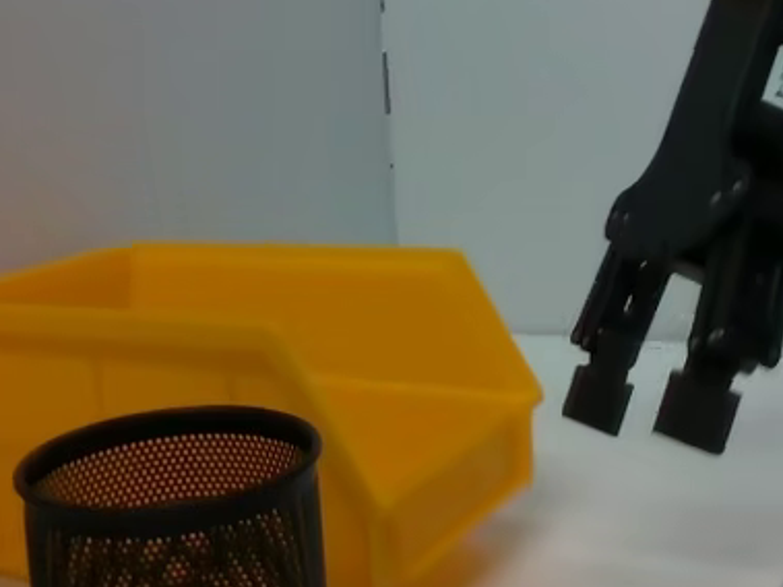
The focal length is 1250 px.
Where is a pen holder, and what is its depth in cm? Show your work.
Pixel: (174, 534)
Edge pixels: (30, 571), (321, 556)
Size in pixels = √((321 − 30)² + (571 − 556)²) = 291 px
Physical size ≈ 7.5 cm
Depth = focal length × physical size ÷ size in pixels = 1250 × 7.5 ÷ 291 = 32.2 cm
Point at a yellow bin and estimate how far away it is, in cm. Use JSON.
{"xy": [385, 348], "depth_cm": 54.7}
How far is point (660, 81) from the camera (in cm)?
81.5
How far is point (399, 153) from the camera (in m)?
0.899
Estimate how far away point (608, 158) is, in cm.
83.6
